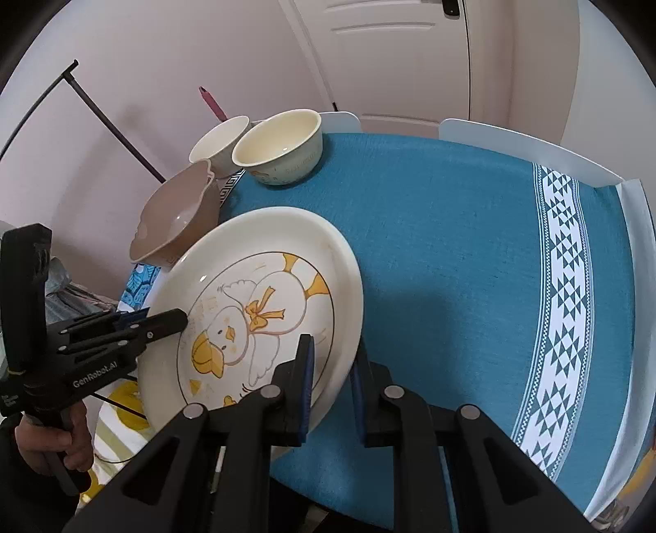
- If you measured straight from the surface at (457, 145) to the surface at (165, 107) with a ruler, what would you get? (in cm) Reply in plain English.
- As the crow flies, the surface at (457, 145) to the surface at (165, 107) is 88.1 cm.
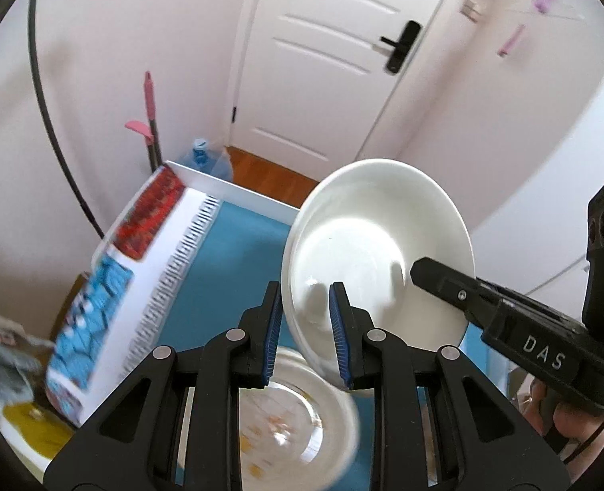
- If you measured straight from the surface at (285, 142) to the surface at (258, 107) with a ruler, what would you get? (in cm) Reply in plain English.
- As the crow flies, the surface at (285, 142) to the surface at (258, 107) is 27.6 cm.
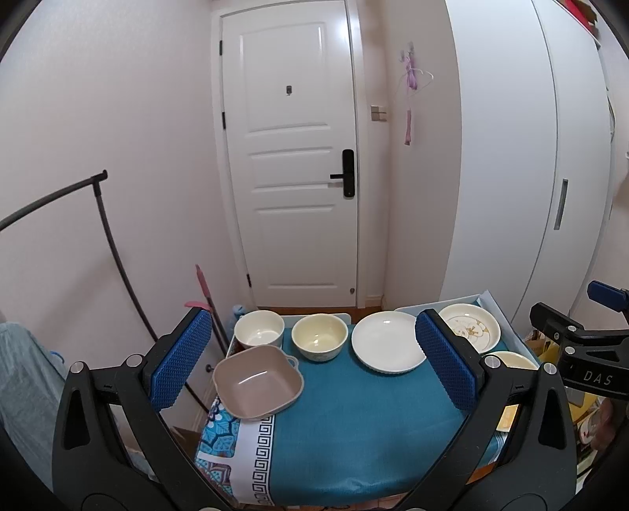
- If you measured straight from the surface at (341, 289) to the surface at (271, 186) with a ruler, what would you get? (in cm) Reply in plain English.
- As the crow flies, the surface at (341, 289) to the surface at (271, 186) is 83.8 cm.
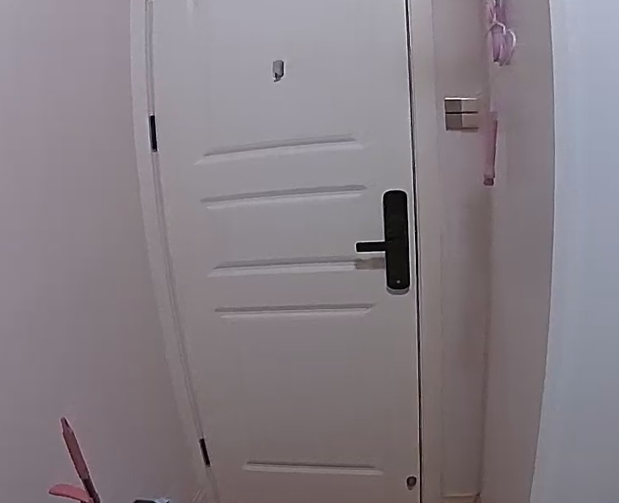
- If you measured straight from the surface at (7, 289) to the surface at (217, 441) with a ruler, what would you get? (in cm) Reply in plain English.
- As the crow flies, the surface at (7, 289) to the surface at (217, 441) is 107.0 cm.
